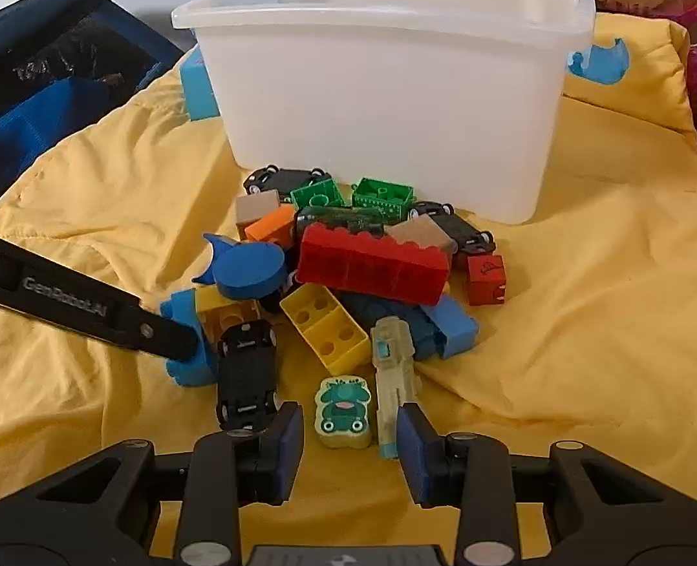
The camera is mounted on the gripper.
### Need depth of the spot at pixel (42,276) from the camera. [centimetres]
about 13.5 centimetres

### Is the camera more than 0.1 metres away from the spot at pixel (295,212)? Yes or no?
yes

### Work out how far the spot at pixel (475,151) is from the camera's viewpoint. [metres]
about 0.273 metres

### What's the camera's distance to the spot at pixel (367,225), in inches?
about 10.7 inches

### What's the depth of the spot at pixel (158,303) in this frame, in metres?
about 0.275 metres

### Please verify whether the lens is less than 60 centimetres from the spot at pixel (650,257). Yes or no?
yes

